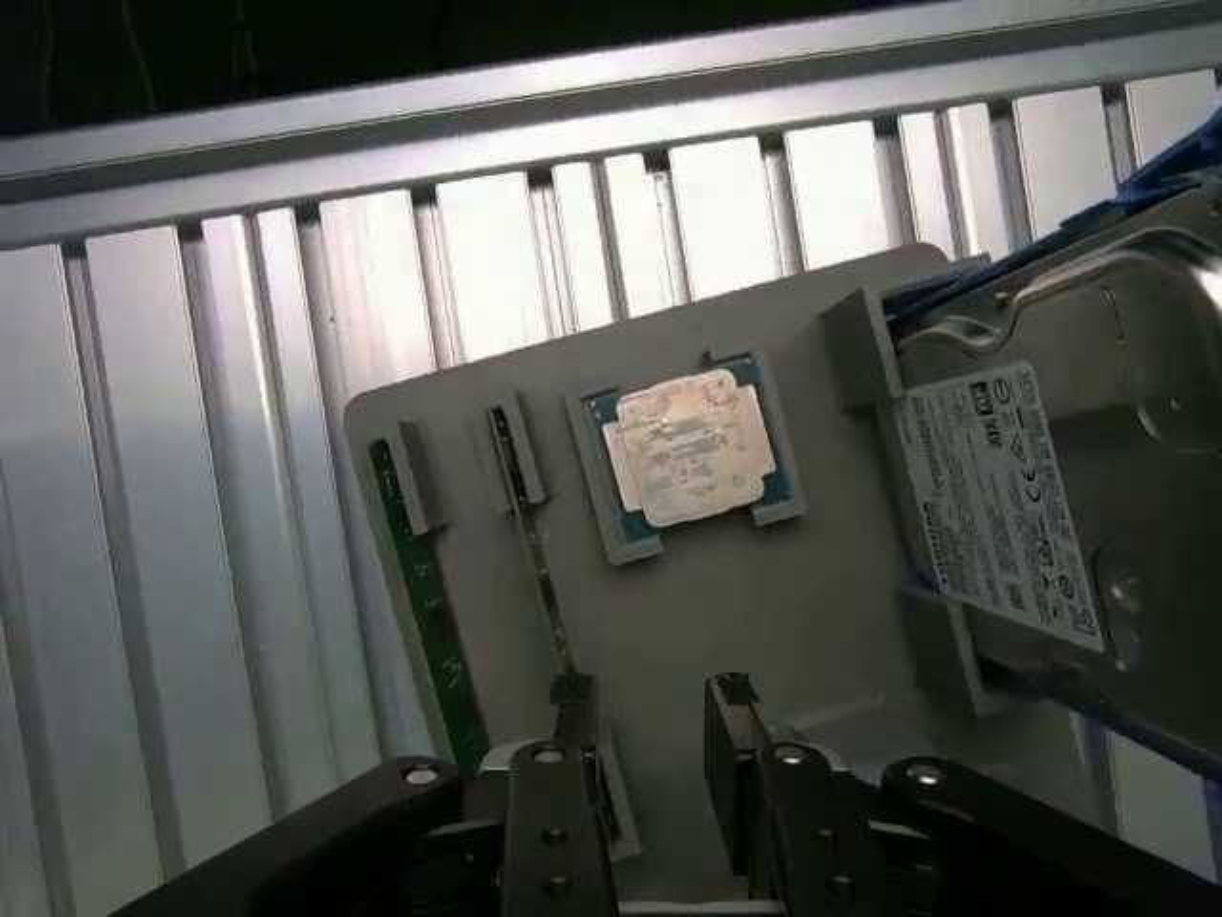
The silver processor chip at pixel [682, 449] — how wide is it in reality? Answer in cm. 4.8
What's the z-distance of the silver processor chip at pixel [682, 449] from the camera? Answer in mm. 233
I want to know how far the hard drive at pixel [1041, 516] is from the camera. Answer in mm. 161
